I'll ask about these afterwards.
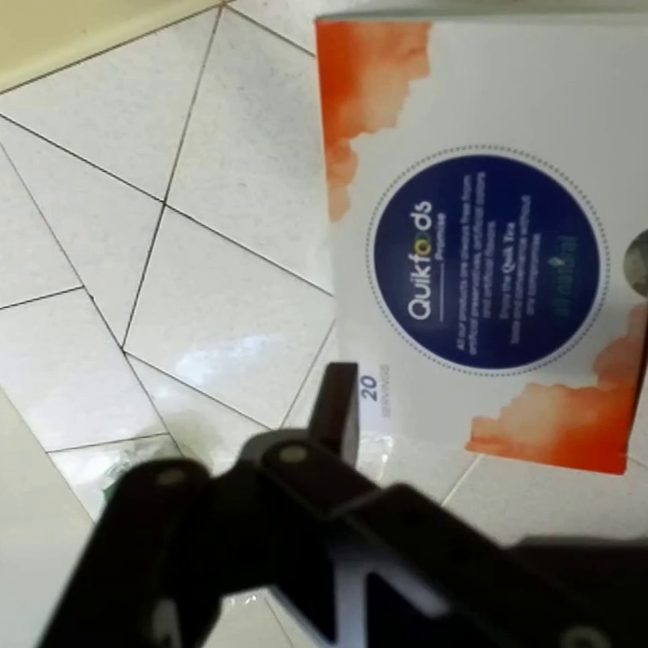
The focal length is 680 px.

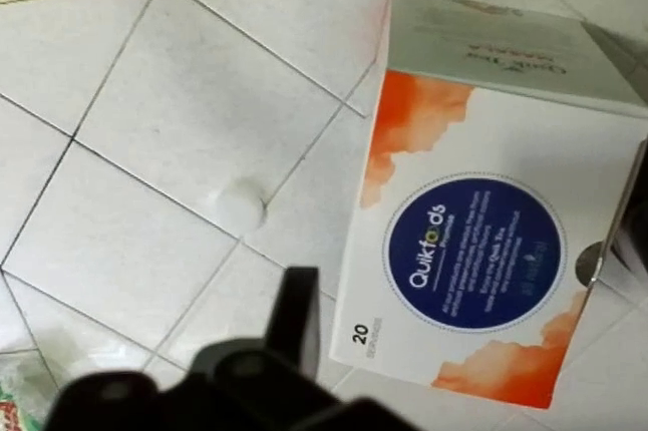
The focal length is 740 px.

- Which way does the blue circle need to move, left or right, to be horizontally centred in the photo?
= left
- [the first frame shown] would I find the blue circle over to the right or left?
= right
